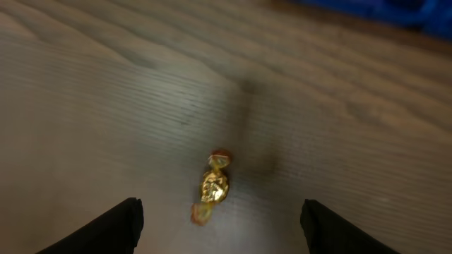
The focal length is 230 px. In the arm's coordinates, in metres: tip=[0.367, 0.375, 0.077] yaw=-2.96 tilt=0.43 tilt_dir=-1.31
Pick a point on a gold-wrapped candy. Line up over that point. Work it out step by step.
Gold-wrapped candy: pixel (215, 183)
Spot straight below the gripper: (230, 160)
Offset right in the image ≈ -0.011 m
Offset up in the image ≈ -0.015 m
Image right, in the arm's axes = (cos(yaw), sin(yaw)) = (cos(-2.96), sin(-2.96)) = (-0.984, -0.181)
Image up, in the arm's axes = (-sin(yaw), cos(yaw)) = (0.181, -0.984)
Move = offset right × image right + offset up × image up = -0.011 × (-0.984, -0.181) + (-0.015) × (0.181, -0.984) = (0.008, 0.017) m
Goal = tip + move = (0.367, 0.375) + (0.008, 0.017) = (0.375, 0.392) m
Length of the move = √(0.008² + 0.017²) = 0.019 m
Lined up before the move (within 0.02 m)? 0.019 < 0.02, so yes
